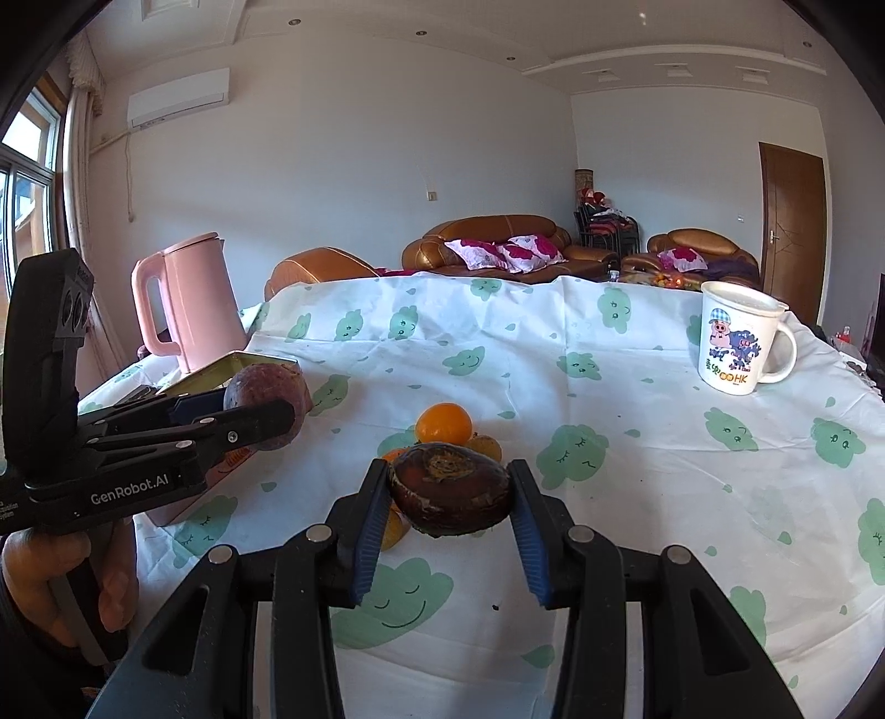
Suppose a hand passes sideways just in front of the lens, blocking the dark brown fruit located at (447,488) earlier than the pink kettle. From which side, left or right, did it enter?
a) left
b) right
b
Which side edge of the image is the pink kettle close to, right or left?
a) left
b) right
a
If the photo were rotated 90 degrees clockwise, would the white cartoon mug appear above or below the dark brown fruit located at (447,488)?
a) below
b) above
a
